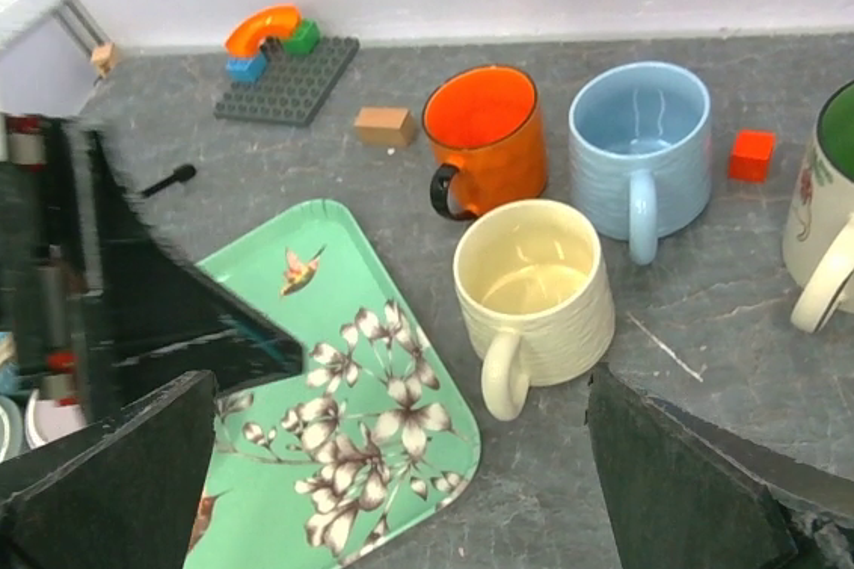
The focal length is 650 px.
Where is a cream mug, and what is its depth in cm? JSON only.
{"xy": [531, 289], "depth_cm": 47.7}
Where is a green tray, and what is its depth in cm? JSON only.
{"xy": [346, 458], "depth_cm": 45.5}
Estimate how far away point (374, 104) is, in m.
0.65
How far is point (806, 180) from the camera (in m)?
0.38
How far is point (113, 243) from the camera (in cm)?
20.7
